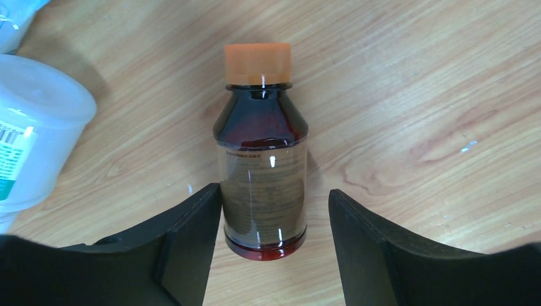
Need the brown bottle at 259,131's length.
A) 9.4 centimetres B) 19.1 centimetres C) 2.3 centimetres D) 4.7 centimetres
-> A)
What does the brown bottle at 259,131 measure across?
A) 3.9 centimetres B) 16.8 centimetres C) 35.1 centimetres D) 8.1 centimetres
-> A)
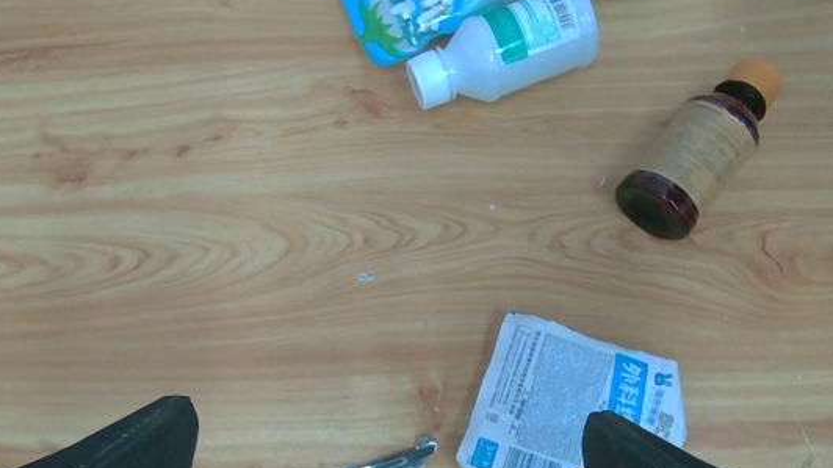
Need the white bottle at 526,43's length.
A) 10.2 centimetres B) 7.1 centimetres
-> A)
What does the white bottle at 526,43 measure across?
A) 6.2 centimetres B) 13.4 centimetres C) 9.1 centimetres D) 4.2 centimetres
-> D)
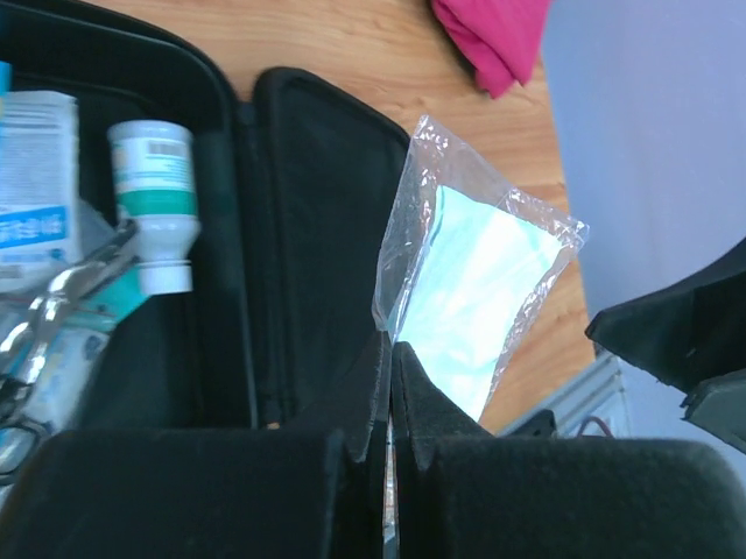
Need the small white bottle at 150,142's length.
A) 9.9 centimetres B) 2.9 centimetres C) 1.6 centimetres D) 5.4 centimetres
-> A)
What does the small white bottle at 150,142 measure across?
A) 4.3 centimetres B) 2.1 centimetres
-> A)
